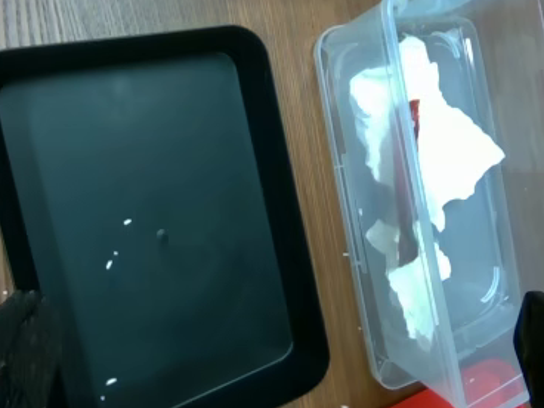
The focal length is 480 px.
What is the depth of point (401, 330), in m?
0.393
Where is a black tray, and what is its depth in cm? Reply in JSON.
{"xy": [130, 129], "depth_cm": 34.0}
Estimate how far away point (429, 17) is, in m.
0.422
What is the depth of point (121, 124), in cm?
33.7
